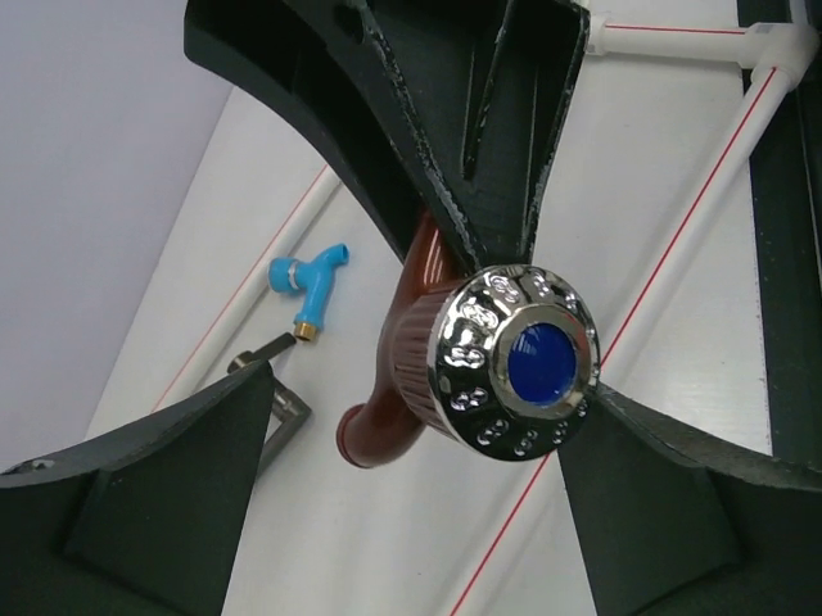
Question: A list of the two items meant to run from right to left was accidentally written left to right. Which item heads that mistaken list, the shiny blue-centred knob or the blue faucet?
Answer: The blue faucet.

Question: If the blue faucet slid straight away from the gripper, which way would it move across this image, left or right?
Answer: Left.

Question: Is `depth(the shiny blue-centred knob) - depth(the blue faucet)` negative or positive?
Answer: Negative.

